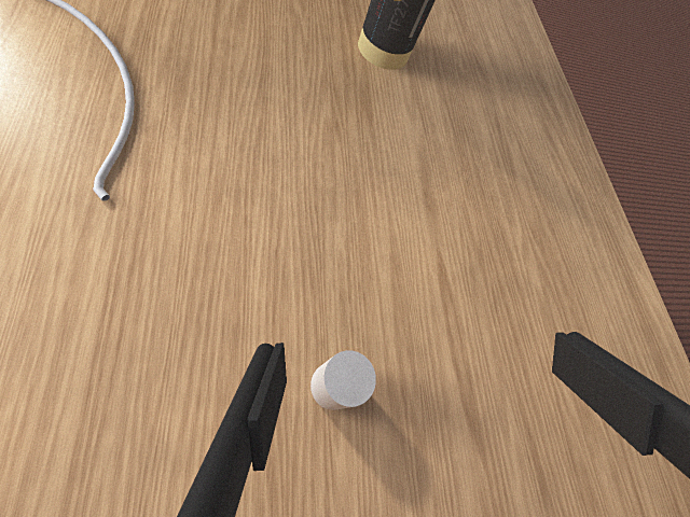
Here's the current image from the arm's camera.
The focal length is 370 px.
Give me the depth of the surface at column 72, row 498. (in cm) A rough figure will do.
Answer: 15 centimetres.
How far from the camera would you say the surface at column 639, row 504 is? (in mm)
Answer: 216 millimetres.
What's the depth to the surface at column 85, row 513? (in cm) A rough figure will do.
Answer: 15 centimetres.
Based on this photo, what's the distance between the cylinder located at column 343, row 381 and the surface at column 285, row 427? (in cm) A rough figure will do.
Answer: 4 centimetres.
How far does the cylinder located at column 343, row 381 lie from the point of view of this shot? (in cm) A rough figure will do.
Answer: 17 centimetres.
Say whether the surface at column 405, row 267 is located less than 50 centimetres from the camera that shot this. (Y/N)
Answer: Y.
